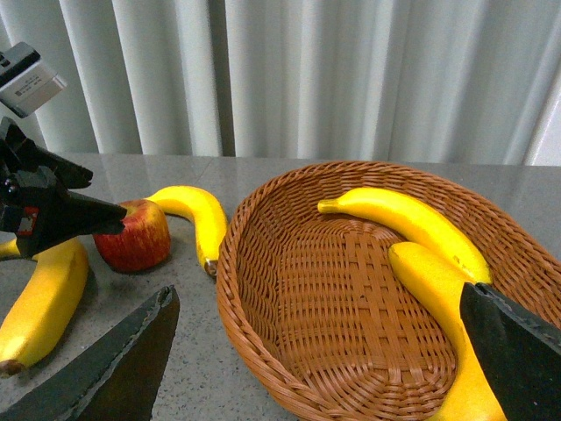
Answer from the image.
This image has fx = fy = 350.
If the apple is nudged a bit to the right in the camera view, does the horizontal gap between it and the long curved bright-yellow banana near (435, 281) shrink?
Answer: yes
Which direction, left or right as seen in the image, should the thick banana near (408, 215) be nudged to get it closer to the apple?
Answer: left
Suppose the left side of the image were blacked out. Would the long curved bright-yellow banana near (435, 281) be hidden?
Answer: no
To come at the thick banana near (408, 215) from its side facing the gripper, should you approach it from its left or right, in the camera's view?
Answer: left
